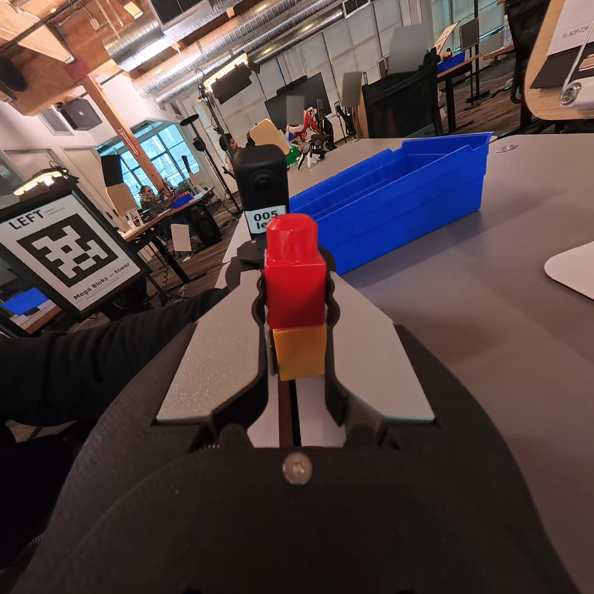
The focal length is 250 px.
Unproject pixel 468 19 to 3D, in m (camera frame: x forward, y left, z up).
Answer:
(4.900, -3.379, 5.465)

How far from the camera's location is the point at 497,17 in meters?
4.753

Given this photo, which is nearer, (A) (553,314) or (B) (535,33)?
(A) (553,314)

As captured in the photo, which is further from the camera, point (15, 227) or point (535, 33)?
point (535, 33)

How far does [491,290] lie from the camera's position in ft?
0.844

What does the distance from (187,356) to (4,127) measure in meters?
6.009

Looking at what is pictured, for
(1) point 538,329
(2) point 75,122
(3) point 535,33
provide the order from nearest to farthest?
(1) point 538,329
(3) point 535,33
(2) point 75,122

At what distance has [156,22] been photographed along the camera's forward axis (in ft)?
10.415

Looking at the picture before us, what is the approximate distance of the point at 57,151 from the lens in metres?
4.299

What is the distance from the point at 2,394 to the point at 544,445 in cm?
54.9

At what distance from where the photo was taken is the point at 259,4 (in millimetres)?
4351

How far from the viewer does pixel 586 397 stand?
0.161 meters

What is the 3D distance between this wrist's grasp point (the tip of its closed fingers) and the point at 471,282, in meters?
0.230

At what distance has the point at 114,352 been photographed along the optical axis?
34.4 cm

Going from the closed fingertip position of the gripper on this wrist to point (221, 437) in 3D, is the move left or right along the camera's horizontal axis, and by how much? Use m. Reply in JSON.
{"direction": "left", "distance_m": 0.017}

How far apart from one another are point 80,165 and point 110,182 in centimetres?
395.2

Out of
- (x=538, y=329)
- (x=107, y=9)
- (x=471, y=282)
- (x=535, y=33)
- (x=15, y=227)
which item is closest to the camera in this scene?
(x=538, y=329)

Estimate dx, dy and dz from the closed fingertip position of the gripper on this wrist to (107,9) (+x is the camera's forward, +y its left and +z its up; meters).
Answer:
(3.136, 2.504, 3.780)

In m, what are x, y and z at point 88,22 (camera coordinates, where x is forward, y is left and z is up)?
(3.420, 2.860, 3.773)

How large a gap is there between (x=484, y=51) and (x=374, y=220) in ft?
24.024

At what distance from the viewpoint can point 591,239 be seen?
256 millimetres

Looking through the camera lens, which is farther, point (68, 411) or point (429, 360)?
point (68, 411)

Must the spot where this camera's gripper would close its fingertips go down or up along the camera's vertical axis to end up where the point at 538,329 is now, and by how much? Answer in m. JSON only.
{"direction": "down", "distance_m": 0.042}

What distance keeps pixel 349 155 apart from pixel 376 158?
83.6 cm

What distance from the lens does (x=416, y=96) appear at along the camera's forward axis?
62.66 inches

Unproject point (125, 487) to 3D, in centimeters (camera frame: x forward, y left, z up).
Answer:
(5.0, 3.5, -3.8)

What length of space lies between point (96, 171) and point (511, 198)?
675.9 centimetres
